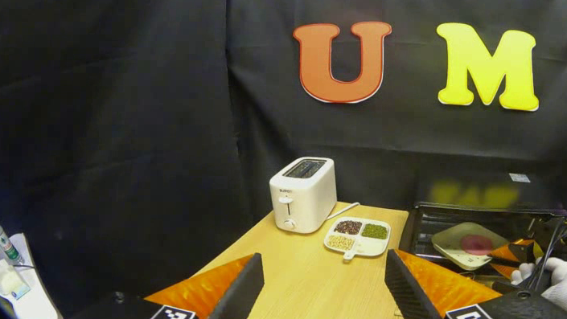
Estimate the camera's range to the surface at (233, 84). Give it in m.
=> 0.880
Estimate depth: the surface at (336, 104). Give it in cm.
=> 76.4
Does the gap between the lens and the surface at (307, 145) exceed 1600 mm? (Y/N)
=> N.
